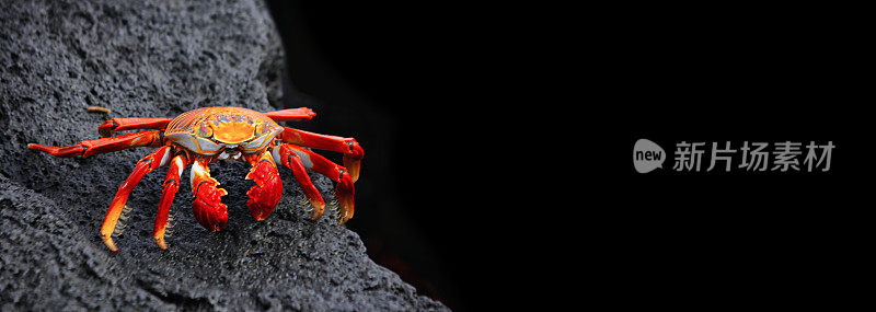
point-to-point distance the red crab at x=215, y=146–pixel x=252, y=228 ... 5.5 centimetres
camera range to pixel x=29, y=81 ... 46.5 centimetres
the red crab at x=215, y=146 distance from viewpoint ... 39.4 centimetres
